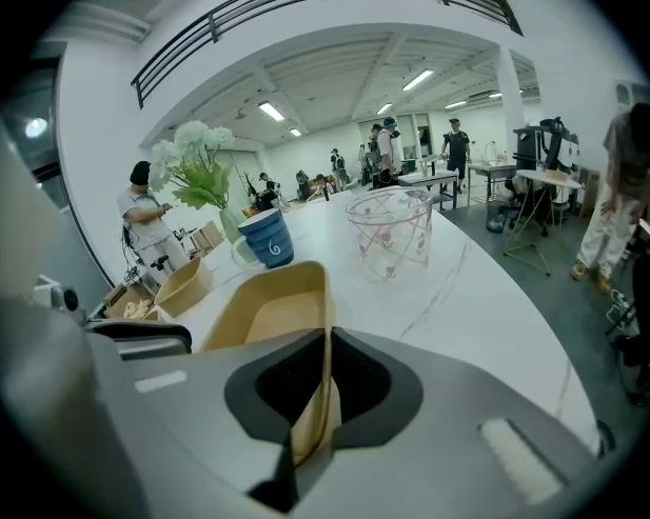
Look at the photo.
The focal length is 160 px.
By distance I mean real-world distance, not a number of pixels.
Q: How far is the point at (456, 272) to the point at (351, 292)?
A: 0.12m
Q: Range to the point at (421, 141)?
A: 3.94m
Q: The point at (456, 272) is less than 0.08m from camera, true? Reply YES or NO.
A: NO
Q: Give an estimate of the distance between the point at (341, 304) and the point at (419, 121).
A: 6.44m
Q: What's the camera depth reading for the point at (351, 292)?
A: 0.18m
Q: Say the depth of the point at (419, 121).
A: 3.63m
